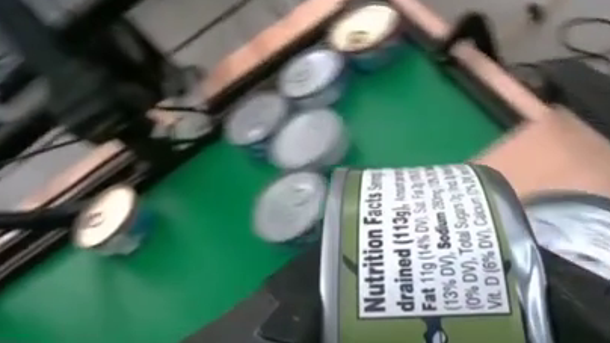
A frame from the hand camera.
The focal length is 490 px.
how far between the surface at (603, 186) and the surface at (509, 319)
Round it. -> 0.20m
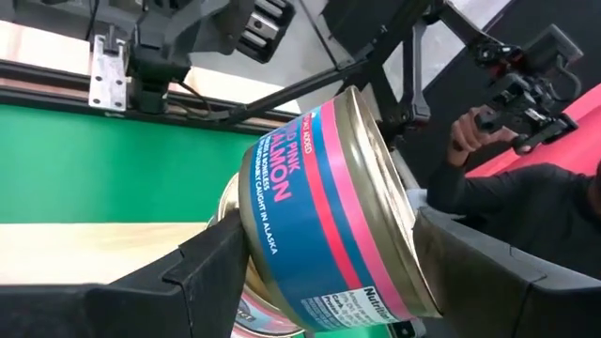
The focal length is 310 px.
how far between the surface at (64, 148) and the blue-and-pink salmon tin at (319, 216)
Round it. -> 0.48m
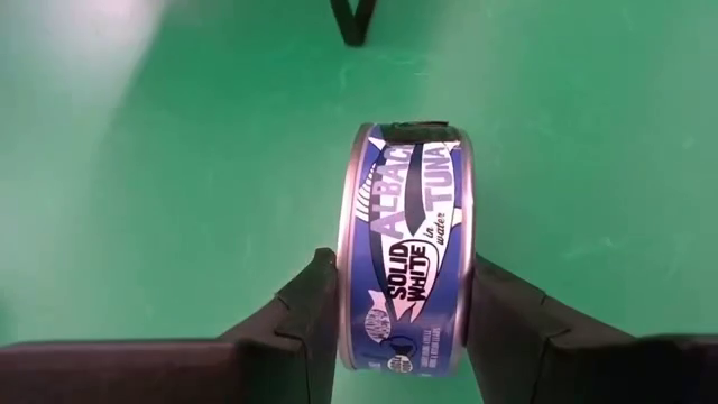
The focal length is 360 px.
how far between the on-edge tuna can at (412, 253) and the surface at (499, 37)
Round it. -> 0.15m
